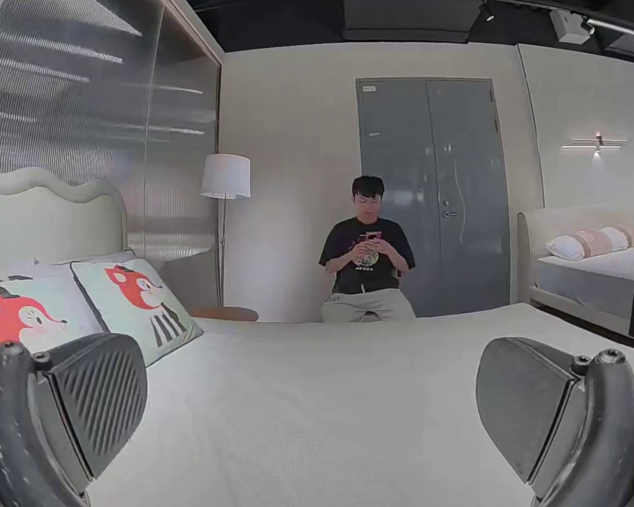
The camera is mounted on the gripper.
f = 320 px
Input: Is the gap between the camera and the point at (298,48) smaller than 1.6 m? Answer yes or no.
Output: No.
Input: What distance separates the point at (122,102) from the camera in metres? Just the number.
Output: 1.48
Input: checking depth order, the point at (465,440) or the point at (359,157) nearer the camera?
Output: point at (465,440)
Input: Can you tell if the point at (557,145) is more than 1.4 m away from the camera? Answer yes or no.
Output: Yes.
